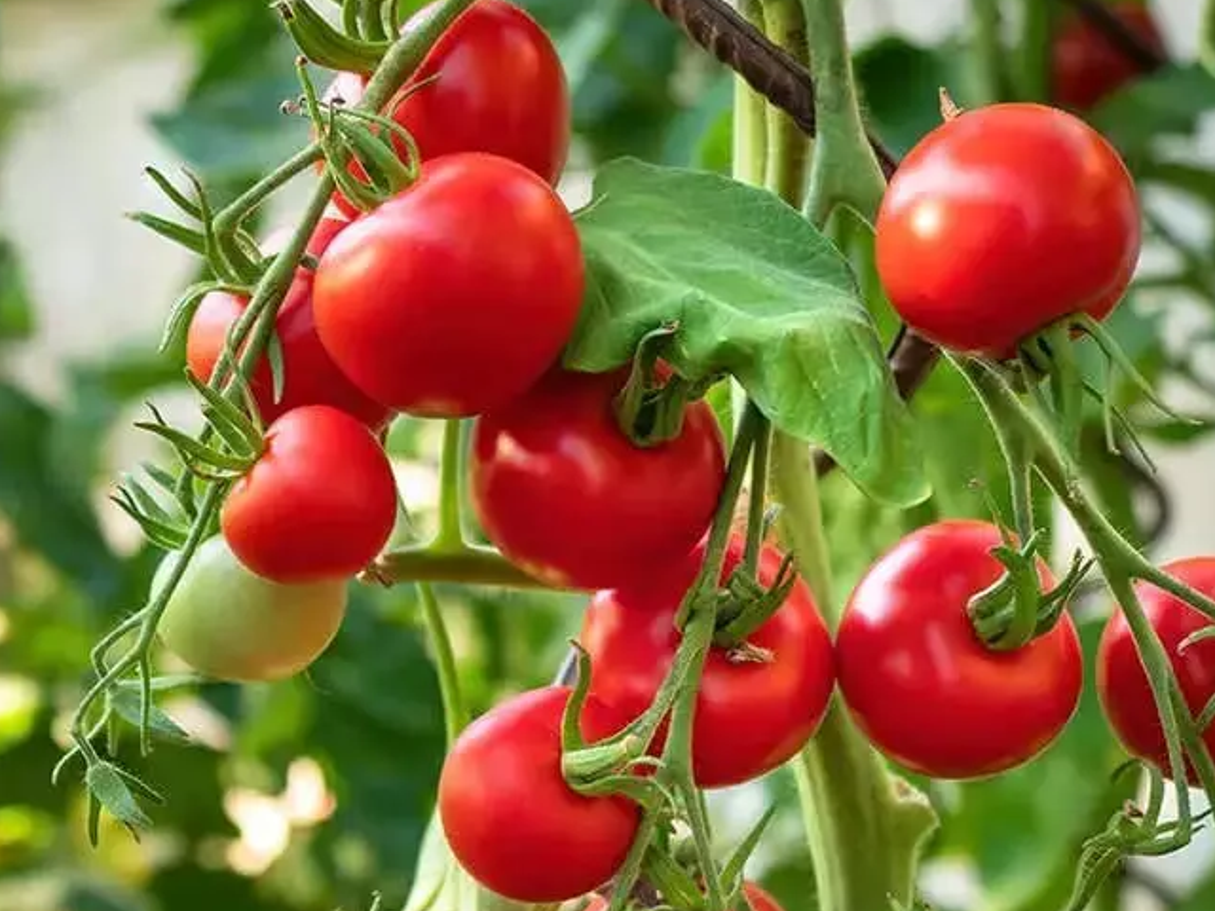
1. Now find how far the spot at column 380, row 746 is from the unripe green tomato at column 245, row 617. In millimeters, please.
They're about 504 mm apart.
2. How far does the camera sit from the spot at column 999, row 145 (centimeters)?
Its depth is about 46.7 cm.
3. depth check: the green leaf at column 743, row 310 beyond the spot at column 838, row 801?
No.
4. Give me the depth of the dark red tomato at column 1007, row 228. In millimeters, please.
Around 459 mm.
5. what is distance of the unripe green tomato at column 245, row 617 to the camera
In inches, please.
Somewhere near 20.2 in.
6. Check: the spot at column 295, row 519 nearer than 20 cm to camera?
No.
